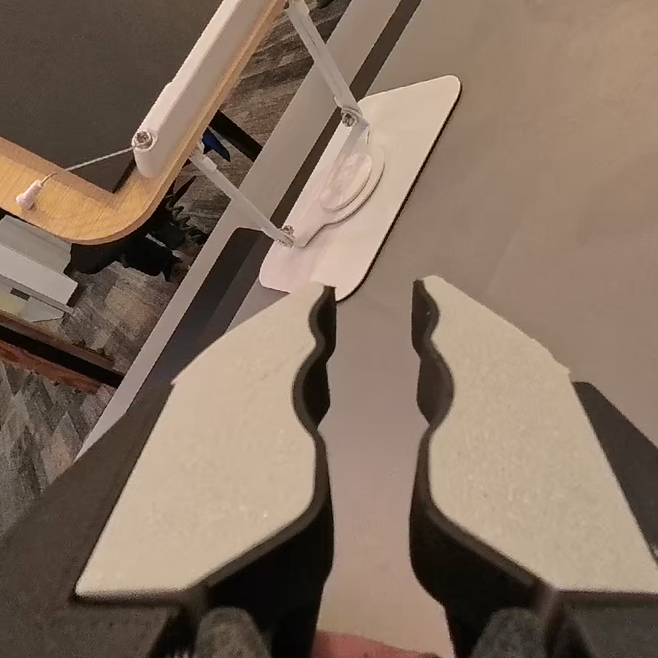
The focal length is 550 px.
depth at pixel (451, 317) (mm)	108
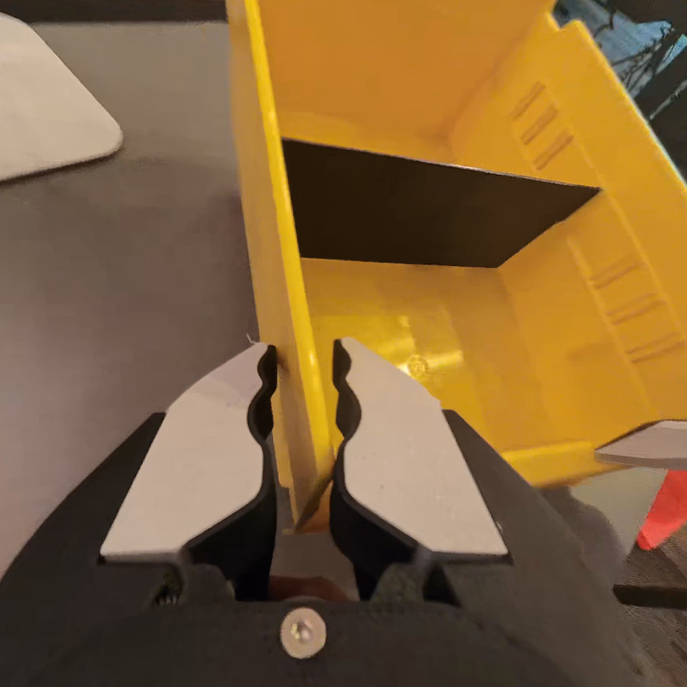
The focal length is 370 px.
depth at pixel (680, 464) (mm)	166
